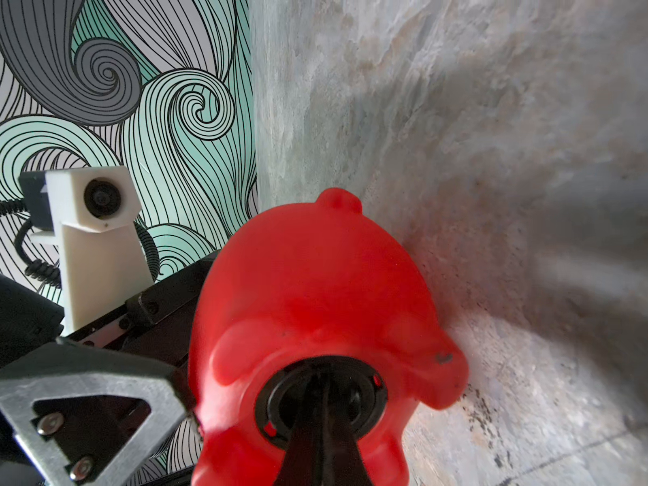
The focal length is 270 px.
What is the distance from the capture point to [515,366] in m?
0.096

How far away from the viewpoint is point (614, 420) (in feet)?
0.243

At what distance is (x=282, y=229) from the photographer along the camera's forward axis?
0.310ft

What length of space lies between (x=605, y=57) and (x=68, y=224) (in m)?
0.217

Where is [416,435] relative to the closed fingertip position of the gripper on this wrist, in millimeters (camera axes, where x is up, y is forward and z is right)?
(-43, 48, 50)

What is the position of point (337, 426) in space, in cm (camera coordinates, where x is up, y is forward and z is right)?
(-4.5, 7.3, 0.4)

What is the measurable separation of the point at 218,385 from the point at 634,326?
110 mm

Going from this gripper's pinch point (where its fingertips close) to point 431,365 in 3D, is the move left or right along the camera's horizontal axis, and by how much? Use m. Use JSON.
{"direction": "right", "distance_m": 0.034}

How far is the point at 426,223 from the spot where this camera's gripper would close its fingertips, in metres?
0.082

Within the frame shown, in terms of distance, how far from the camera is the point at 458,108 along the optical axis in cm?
10.7

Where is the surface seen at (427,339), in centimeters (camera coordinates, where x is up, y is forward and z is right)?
(-2.7, 8.4, 3.1)

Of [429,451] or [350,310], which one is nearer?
[350,310]

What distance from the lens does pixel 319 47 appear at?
8.32 inches

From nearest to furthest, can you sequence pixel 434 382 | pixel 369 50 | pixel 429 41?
pixel 434 382 < pixel 429 41 < pixel 369 50

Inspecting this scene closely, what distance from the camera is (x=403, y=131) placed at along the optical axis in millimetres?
135

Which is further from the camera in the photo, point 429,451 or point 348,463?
point 429,451

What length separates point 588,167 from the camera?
7.4 cm

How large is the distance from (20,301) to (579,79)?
0.293 meters

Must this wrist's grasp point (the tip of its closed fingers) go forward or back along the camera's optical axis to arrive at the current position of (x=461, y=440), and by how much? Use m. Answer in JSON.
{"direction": "forward", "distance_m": 0.023}

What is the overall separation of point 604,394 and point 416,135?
10.5 cm

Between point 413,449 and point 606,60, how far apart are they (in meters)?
0.165

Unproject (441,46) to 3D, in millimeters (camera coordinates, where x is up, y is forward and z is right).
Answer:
(75, 112, 48)

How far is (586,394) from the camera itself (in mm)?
79

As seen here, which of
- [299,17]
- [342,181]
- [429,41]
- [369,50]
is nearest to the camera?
[429,41]

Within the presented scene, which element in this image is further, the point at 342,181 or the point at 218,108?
the point at 218,108

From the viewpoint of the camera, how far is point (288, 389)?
84 mm

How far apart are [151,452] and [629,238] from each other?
0.537ft
